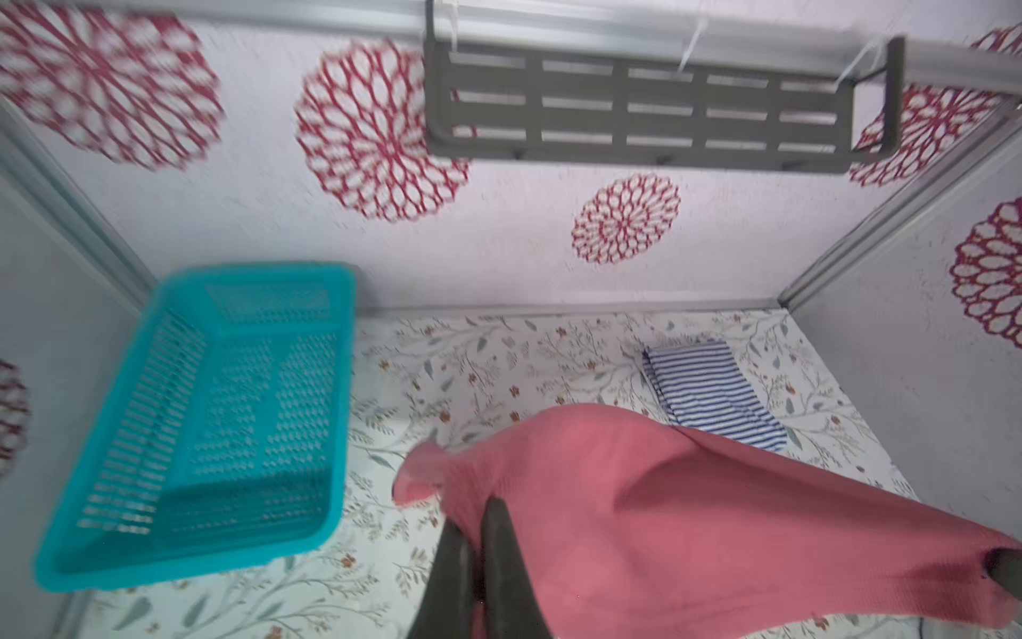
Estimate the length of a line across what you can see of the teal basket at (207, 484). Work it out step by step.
Physical size ≈ 35.1 cm
Edges: (187, 576), (206, 269)
Size in pixels = √((206 - 187)² + (576 - 269)²) = 308 px
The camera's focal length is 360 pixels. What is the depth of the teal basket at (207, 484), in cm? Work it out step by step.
Depth = focal length × physical size / size in pixels = 360 × 35.1 / 308 = 41.0 cm
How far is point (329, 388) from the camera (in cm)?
53.2
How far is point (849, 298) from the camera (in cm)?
68.7
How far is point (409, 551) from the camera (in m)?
0.434
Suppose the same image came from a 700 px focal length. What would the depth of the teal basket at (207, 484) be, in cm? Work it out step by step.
Depth = focal length × physical size / size in pixels = 700 × 35.1 / 308 = 79.8 cm
